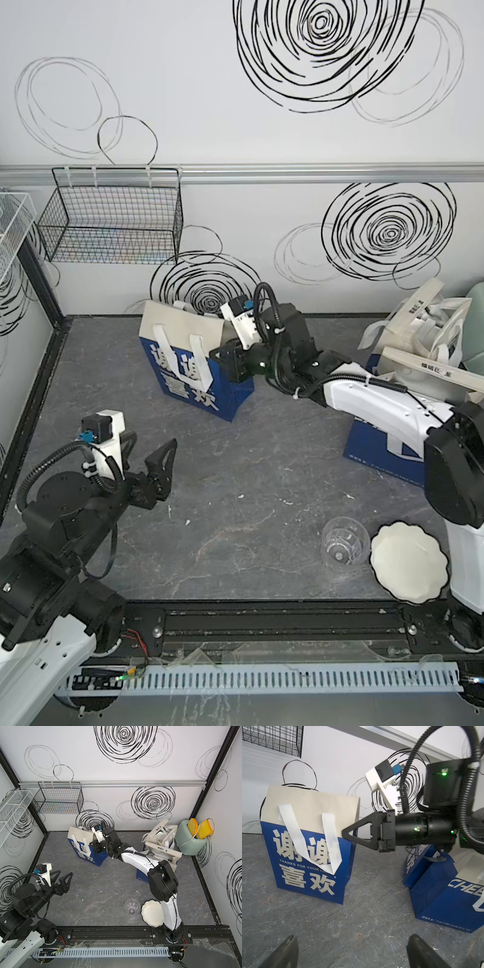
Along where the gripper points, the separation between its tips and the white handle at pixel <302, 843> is 23.0 cm.
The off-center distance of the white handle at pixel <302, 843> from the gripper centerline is 10.6 cm left.
